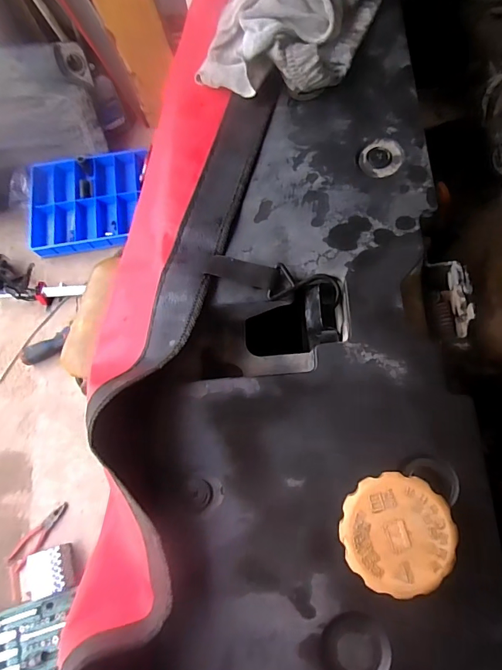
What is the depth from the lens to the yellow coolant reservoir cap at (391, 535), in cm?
24.2
